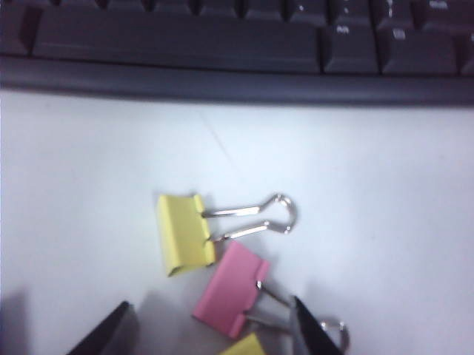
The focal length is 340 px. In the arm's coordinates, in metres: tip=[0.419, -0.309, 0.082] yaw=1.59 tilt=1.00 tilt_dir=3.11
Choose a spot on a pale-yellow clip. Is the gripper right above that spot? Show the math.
Pale-yellow clip: at (185, 232)
Spot straight below the gripper: (210, 312)
Gap right in the picture ≈ -0.009 m
Gap up in the picture ≈ 0.020 m
Picture right, in the arm's axes = (cos(yaw), sin(yaw)) = (cos(1.59), sin(1.59)) = (-0.019, 1.000)
Picture up, in the arm's axes = (-sin(yaw), cos(yaw)) = (-1.000, -0.019)
Move = gap right · picture right + gap up · picture up = -0.009 · (-0.019, 1.000) + 0.020 · (-1.000, -0.019) = (-0.020, -0.009) m
Target = tip + move = (0.419, -0.309) + (-0.020, -0.009) = (0.399, -0.318) m
Length of the move = √((-0.020)² + (-0.009)²) = 0.022 m
Lined up (within 0.02 m)? 0.022 ≥ 0.02, so no
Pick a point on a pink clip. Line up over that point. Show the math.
Pink clip: at (230, 288)
Spot straight below the gripper: (210, 312)
Gap right in the picture ≈ 0.005 m
Gap up in the picture ≈ 0.005 m
Picture right, in the arm's axes = (cos(yaw), sin(yaw)) = (cos(1.59), sin(1.59)) = (-0.019, 1.000)
Picture up, in the arm's axes = (-sin(yaw), cos(yaw)) = (-1.000, -0.019)
Move = gap right · picture right + gap up · picture up = 0.005 · (-0.019, 1.000) + 0.005 · (-1.000, -0.019) = (-0.005, 0.005) m
Target = tip + move = (0.419, -0.309) + (-0.005, 0.005) = (0.414, -0.304) m
Length of the move = √((-0.005)² + 0.005²) = 0.007 m
Already lined up (within 0.02 m)? 0.007 < 0.02, so yes
